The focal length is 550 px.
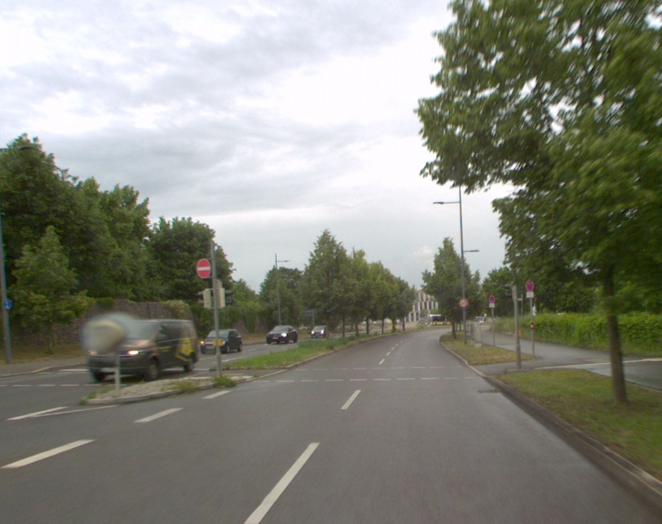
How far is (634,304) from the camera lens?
22.0ft

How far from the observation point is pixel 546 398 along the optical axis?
31.4ft

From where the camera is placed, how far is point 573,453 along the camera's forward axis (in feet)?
19.3

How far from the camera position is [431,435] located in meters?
7.33

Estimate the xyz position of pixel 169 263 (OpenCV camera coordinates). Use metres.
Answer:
(-15.54, 0.42, 57.29)

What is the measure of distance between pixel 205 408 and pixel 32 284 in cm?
2259

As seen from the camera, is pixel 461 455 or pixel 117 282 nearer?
pixel 461 455

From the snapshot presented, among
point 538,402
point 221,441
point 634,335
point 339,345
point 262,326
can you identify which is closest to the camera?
point 221,441

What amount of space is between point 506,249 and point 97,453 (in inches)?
289

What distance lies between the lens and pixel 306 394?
12510 mm

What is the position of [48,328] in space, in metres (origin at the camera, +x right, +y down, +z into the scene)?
(-14.16, 3.52, 30.08)

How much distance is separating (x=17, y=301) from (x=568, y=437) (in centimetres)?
2986

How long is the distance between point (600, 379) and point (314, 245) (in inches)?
1138

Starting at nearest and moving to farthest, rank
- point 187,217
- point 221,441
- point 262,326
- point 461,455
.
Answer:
point 461,455, point 221,441, point 187,217, point 262,326

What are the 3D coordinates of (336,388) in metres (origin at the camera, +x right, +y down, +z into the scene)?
(0.21, 3.13, 13.49)

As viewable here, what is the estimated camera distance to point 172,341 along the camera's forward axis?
19.4m

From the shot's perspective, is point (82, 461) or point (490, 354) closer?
point (82, 461)

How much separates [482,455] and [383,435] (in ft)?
5.58

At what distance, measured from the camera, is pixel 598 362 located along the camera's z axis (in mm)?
15900

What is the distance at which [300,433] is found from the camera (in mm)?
7937

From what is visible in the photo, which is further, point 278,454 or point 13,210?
point 13,210

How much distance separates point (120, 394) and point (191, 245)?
152 feet

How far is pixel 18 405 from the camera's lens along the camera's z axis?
12937 mm
